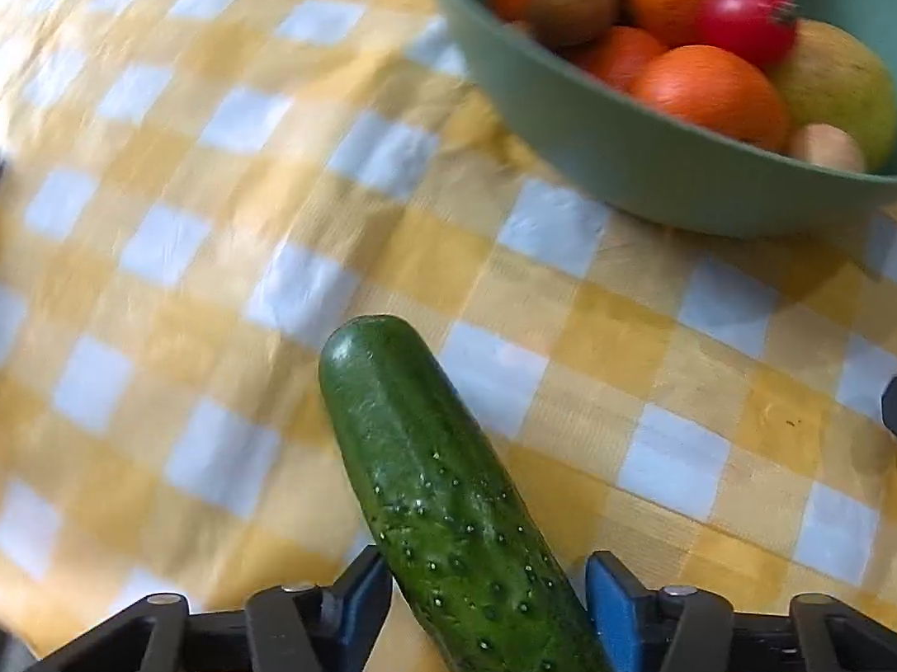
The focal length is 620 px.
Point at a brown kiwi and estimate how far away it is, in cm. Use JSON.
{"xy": [571, 9], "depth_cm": 14.8}
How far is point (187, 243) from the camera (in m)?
0.186
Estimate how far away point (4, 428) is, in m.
0.172
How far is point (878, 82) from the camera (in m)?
0.143
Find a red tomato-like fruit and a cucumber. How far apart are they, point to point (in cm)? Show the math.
Red tomato-like fruit: pixel (746, 24), depth ≈ 13.0 cm
Cucumber: pixel (443, 519), depth ≈ 12.7 cm
Gap in the image plane ≈ 14.8 cm
Depth gap = 13.0 - 12.7 = 0.3 cm
Distance = √(gap in the image plane² + depth gap²) = √(14.8² + 0.3²) = 14.8 cm
